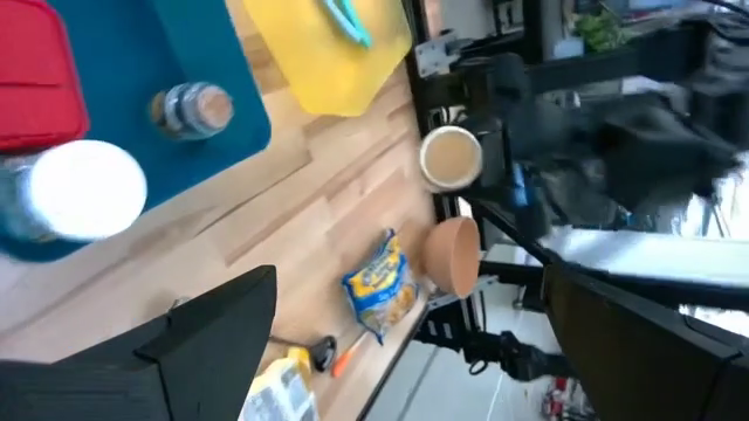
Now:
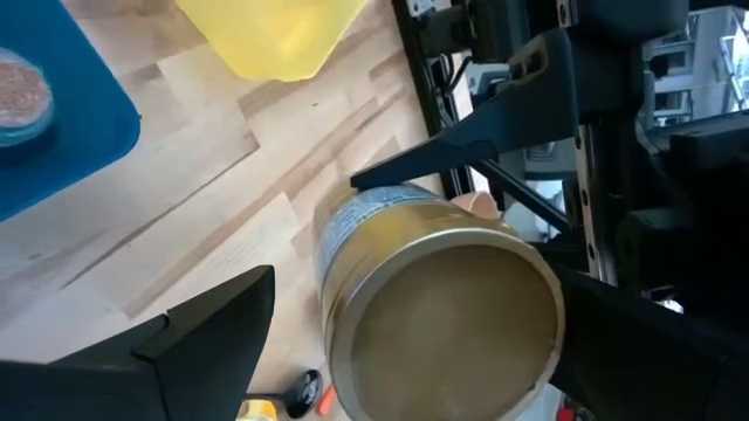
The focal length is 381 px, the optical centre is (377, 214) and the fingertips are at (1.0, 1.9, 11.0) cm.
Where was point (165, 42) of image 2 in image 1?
[266, 85]
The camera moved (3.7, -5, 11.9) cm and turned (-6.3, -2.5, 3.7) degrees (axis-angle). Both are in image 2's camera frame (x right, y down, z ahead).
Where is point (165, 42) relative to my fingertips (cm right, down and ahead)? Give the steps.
Match in image 1: (266, 85)
Lens distortion: small
With the camera's turn undone = (266, 85) rotated by (6.3, 2.5, -3.7) degrees = (270, 46)
Shift in x = 270 − 165 = 105 px
Pixels from centre = 270 − 377 = -107 px
Depth = (focal length × move right − pixels from centre × move ahead) / shift = (381 × 3.7 − (-107) × 11.9) / 105 = (1409.7 − (-1273.3)) / 105 = 2683 / 105 = 25.6 cm
Right of the camera ≈ -14.5 cm
Down from the camera ≈ -11.7 cm
Offset = (right, down, depth) − fingertips = (-14.5, -11.7, 25.6) − (1.0, 1.9, 11.0) = (-15.5, -13.6, 14.6) cm
Would the fingertips close on that exact spot? no
